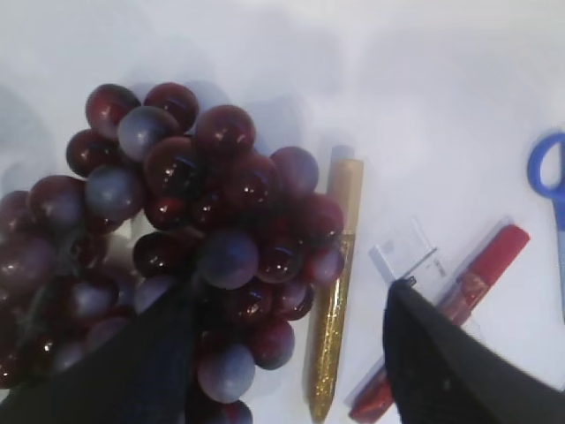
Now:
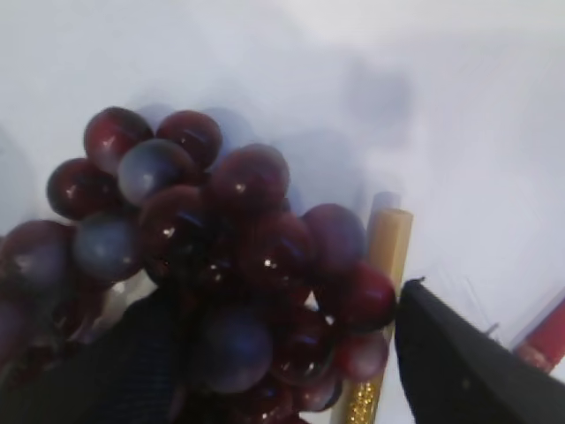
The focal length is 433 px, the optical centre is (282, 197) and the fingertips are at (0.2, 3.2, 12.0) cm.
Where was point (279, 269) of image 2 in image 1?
[256, 193]
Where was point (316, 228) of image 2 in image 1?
[281, 165]
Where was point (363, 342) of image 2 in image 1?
[322, 252]
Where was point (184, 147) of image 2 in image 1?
[169, 112]
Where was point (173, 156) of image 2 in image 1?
[160, 118]
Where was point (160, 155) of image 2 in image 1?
[149, 117]
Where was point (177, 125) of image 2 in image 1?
[161, 95]
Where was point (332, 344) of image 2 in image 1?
[299, 255]
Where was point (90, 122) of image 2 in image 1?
[89, 97]
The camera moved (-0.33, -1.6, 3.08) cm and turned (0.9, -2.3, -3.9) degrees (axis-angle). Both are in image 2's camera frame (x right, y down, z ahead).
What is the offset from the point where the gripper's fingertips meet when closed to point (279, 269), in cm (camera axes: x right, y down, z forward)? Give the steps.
In image 1: (256, 193)
Lens distortion: small
Corrected for the turn = (256, 193) rotated by (-0.9, 2.3, 3.9) degrees = (273, 199)
Parallax in y = 199 - 269 = -70 px
Pixels from centre = 199 - 197 = 2 px
Depth = (focal length · move down - pixels from centre · move ahead) / parallax = (433 · (-1.6) - 2 · 3.08) / (-70) = (-692.8 - 6.16) / (-70) = -698.96 / (-70) = 10.0 cm
Right of the camera = (x - centre x) · depth / focal length = (279 - 282) · 10.0 / 433 = -0.1 cm
Down from the camera = (y - centre y) · depth / focal length = (269 - 197) · 10.0 / 433 = 1.7 cm
Offset = (right, down, depth) - fingertips = (-0.1, 1.7, 10.0) - (0.2, 3.2, 12.0) = (-0.3, -1.5, -2.0) cm
Between the fingers? no
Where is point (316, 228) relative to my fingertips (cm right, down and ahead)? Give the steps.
In image 1: (281, 165)
Lens distortion: small
Corrected for the turn = (281, 165) rotated by (-0.9, 2.3, 3.9) degrees = (300, 172)
Parallax in y = 172 - 228 = -56 px
Pixels from centre = 172 - 197 = -25 px
Depth = (focal length · move down - pixels from centre · move ahead) / parallax = (433 · (-1.6) - (-25) · 3.08) / (-56) = (-692.8 - (-77)) / (-56) = -615.8 / (-56) = 11.0 cm
Right of the camera = (x - centre x) · depth / focal length = (316 - 282) · 11.0 / 433 = 0.9 cm
Down from the camera = (y - centre y) · depth / focal length = (228 - 197) · 11.0 / 433 = 0.8 cm
Offset = (right, down, depth) - fingertips = (0.9, 0.8, 11.0) - (0.2, 3.2, 12.0) = (0.7, -2.4, -1.0) cm
Between the fingers? no
